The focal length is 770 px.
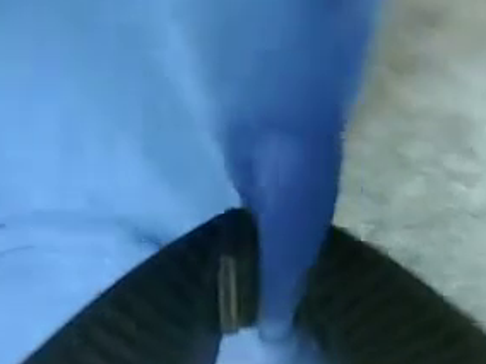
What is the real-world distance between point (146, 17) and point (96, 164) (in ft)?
0.11

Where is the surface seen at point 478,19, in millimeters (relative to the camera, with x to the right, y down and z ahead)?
(48, -33, 153)

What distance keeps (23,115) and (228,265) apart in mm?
57

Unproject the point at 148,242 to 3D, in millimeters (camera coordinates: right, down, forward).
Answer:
(-20, 13, 172)

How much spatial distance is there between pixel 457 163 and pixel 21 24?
0.10 m

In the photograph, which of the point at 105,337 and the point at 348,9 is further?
the point at 348,9

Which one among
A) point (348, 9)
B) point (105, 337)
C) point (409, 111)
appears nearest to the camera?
point (105, 337)

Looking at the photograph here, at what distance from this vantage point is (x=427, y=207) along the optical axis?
0.600ft

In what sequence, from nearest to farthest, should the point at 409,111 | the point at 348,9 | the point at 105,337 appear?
the point at 105,337 < the point at 348,9 < the point at 409,111

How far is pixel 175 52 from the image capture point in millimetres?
145

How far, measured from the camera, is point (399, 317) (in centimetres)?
10.8

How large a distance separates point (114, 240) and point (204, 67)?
0.05m

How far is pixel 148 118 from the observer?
0.15m

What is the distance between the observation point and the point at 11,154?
0.519 feet

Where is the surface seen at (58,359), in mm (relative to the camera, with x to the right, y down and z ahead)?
(-23, 22, 100)

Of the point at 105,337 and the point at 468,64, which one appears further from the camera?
the point at 468,64

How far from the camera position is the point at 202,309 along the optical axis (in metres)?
0.11

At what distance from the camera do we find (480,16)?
153 millimetres

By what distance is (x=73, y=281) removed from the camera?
178 millimetres

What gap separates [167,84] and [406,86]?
0.05 m

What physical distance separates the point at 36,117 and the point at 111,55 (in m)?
0.02

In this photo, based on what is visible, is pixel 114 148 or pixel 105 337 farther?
pixel 114 148

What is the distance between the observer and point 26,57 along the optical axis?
0.15 m
